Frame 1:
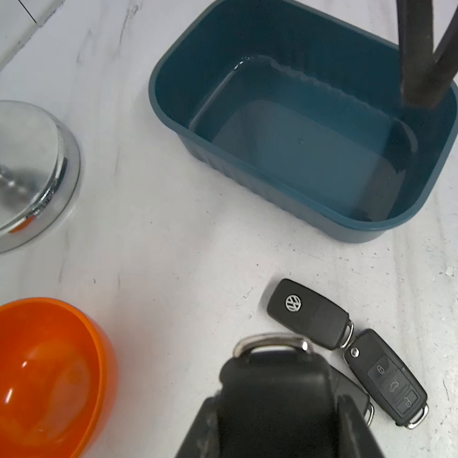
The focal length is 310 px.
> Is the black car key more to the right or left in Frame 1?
right
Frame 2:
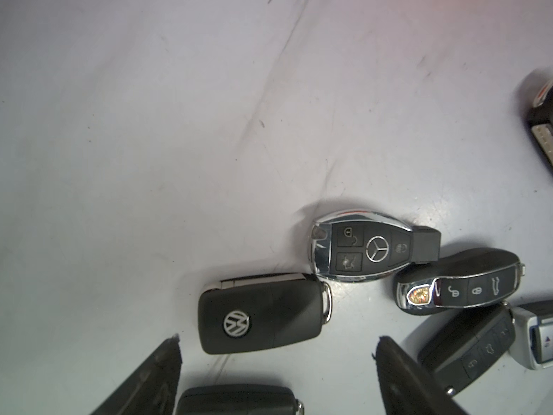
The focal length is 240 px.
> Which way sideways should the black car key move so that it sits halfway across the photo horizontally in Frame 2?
left
